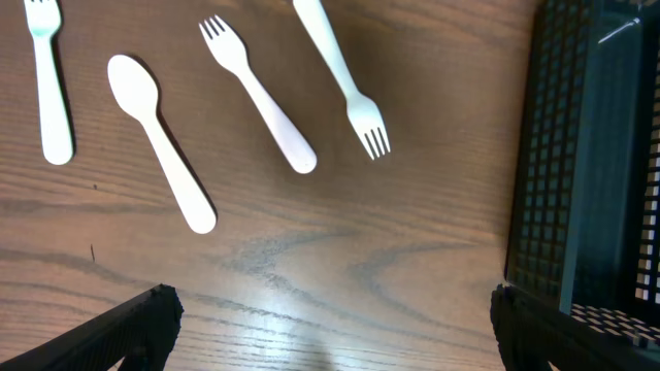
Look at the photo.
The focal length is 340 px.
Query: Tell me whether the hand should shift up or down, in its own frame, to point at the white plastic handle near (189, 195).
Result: Down.
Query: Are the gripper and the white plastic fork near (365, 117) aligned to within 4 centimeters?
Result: Yep.
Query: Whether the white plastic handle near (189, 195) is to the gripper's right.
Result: Nope.
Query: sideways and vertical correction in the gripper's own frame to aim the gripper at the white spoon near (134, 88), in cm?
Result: 16.6 centimeters left and 2.4 centimeters up.
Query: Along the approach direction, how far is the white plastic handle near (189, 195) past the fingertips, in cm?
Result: 17.5 centimeters.
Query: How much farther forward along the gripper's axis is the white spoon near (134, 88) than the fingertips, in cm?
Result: 21.5 centimeters.
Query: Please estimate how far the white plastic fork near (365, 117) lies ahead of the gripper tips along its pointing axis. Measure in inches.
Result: 8.3 inches.
